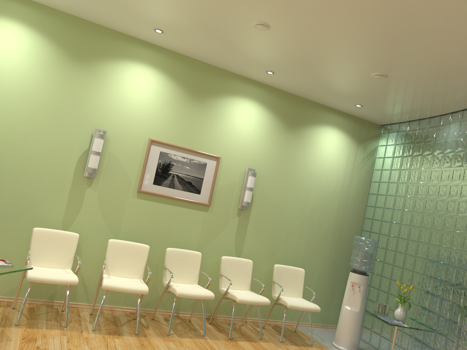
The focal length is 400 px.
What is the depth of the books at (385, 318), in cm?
485.3
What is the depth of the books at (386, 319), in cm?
483.5
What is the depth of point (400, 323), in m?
4.744
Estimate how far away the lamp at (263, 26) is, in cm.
398.2
